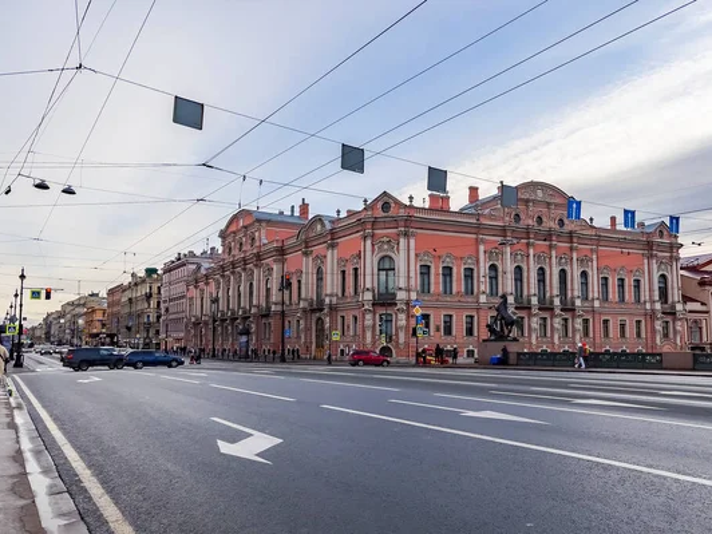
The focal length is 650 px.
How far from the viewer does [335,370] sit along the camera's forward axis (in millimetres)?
33123

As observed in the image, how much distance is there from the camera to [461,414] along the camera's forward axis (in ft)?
38.7

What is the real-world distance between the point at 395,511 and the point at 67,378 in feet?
85.0

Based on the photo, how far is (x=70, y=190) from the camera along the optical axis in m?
24.6

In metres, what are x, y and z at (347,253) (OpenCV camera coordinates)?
(-0.77, -1.19, 57.62)

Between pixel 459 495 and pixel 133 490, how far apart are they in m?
3.32

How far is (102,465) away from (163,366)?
38.5 meters

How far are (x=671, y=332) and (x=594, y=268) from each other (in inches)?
476

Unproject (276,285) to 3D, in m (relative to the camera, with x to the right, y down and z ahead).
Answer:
(-8.39, 1.98, 68.38)

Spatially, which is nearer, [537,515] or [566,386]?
[537,515]

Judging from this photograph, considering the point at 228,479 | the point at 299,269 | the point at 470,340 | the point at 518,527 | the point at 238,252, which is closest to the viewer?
the point at 518,527

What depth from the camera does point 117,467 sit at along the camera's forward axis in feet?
25.7

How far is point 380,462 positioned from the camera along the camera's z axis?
7659 mm

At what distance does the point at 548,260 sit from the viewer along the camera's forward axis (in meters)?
60.9

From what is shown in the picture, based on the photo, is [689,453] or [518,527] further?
[689,453]

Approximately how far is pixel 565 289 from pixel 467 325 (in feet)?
42.2

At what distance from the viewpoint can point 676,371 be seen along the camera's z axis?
30562 millimetres

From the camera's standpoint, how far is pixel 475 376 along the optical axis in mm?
24815

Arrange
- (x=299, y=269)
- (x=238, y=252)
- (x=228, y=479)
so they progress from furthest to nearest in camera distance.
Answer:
1. (x=238, y=252)
2. (x=299, y=269)
3. (x=228, y=479)

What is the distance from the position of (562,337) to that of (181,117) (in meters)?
51.5

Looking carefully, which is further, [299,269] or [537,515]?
[299,269]

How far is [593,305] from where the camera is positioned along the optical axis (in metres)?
62.2

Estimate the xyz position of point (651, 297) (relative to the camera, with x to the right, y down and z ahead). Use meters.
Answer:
(30.37, 3.17, 65.88)
